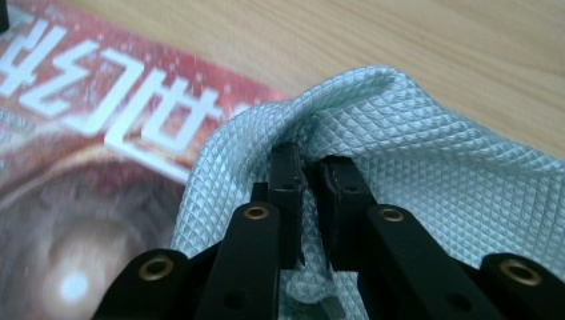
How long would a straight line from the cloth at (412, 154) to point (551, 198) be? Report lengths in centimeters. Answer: The estimated distance from point (551, 198) to the cloth at (412, 154) is 5 centimeters.
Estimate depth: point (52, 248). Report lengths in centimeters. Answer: In this image, the depth of point (52, 248) is roughly 11 centimeters.
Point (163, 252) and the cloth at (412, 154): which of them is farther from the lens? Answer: Comparing point (163, 252) with the cloth at (412, 154), the object at greater depth is the cloth at (412, 154).
